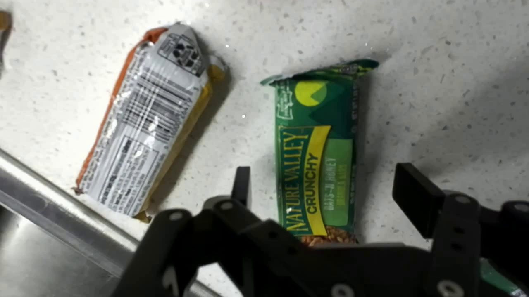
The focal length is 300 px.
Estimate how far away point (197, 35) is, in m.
0.154
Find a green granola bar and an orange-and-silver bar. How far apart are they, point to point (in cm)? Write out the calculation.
Green granola bar: pixel (318, 124), depth ≈ 14.5 cm
Orange-and-silver bar: pixel (144, 119), depth ≈ 14.7 cm
Difference in the image plane ≈ 8.4 cm
Depth difference = 14.7 - 14.5 = 0.2 cm
Straight-line distance = √(difference in the image plane² + depth difference²) = √(8.4² + 0.2²) = 8.4 cm
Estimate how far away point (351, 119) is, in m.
0.144
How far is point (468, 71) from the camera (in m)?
0.145
